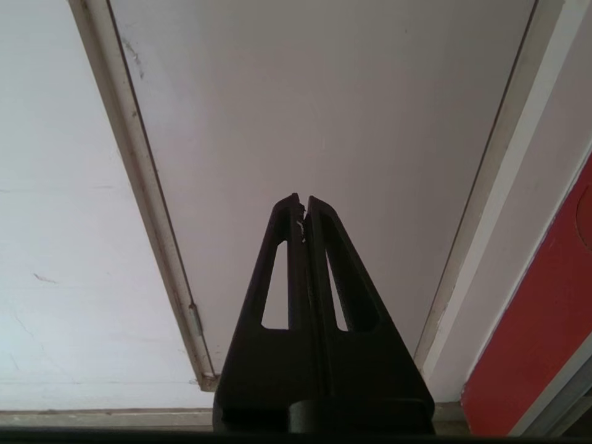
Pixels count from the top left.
Please compute the straight-line distance between the surface at (31, 224) and the surface at (364, 156). In centimeters, please. Answer: About 54.4 cm.
how far away is the surface at (150, 349) from the surface at (520, 187)
In centimeters, please. Answer: About 78.3 cm.
depth from camera for the surface at (31, 224)
In centimeters, please. Answer: About 62.4 cm.
camera to the surface at (241, 111) distance pls
In centimeters, please. Answer: About 55.0 cm.
What's the range from the camera to the surface at (150, 349)? In centimeters, please. Answer: About 87.5 cm.
So how far away from us is the surface at (81, 132) in this picture? In centimeters, please. Answer: About 52.4 cm.
